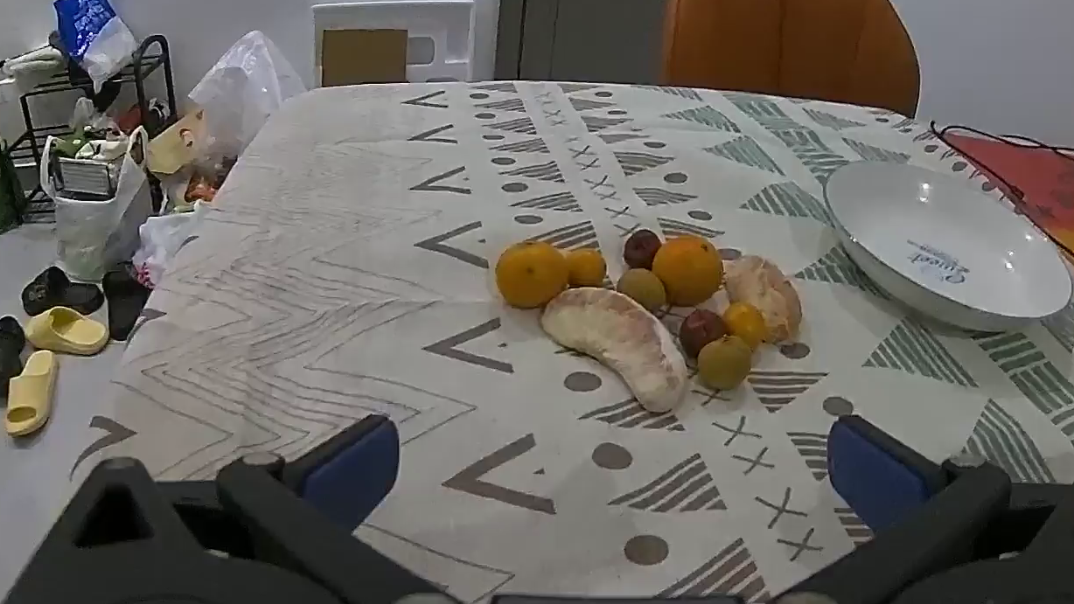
* **the white bowl at <931, 240> depth (from camera):** 0.476 meters
* **object width the small round fruit at <533, 272>:** 0.039 meters
* **width across the orange at <689, 264>:** 0.036 meters
* **the orange at <689, 264> / the small round fruit at <533, 272> distance:** 0.087 meters
* **the small round fruit at <533, 272> range from camera:** 0.344 meters
